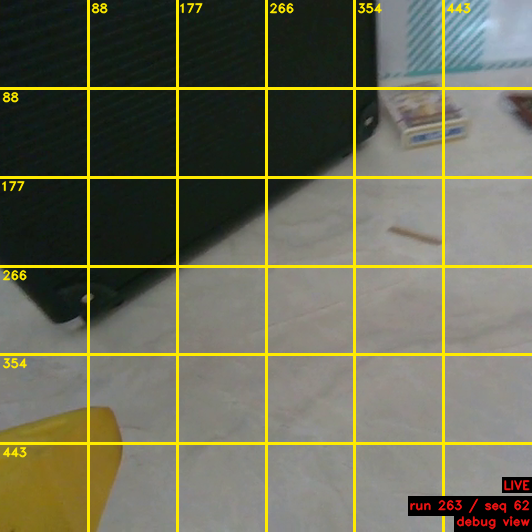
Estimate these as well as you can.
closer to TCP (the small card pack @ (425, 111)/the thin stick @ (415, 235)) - The thin stick
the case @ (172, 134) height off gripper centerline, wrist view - Up: 3.2 centimetres
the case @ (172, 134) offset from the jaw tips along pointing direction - 18.9 centimetres
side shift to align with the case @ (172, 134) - Left: 9.2 centimetres
